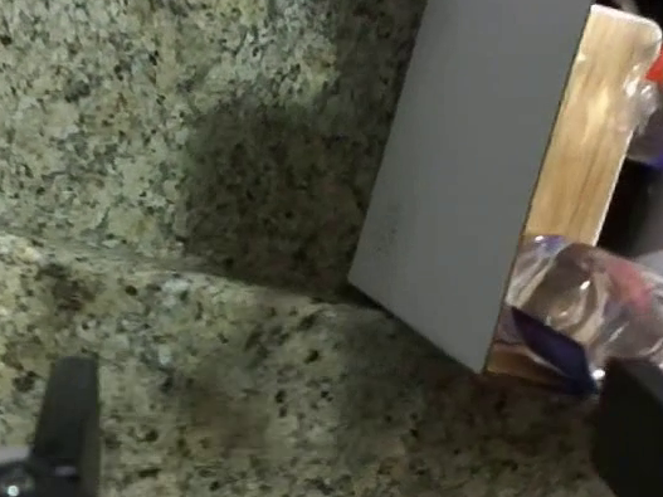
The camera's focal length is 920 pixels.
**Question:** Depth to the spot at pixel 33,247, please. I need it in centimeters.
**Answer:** Close to 56.5 centimeters.

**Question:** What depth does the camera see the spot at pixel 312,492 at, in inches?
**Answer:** The camera is 25.0 inches from the spot at pixel 312,492.

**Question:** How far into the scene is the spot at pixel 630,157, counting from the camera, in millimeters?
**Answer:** Close to 627 millimeters.

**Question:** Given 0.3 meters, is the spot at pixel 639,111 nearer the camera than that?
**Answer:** No.

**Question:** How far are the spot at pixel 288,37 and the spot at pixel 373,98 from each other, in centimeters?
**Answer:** Estimated: 8.0 centimeters.

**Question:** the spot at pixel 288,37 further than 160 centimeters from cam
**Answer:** No.

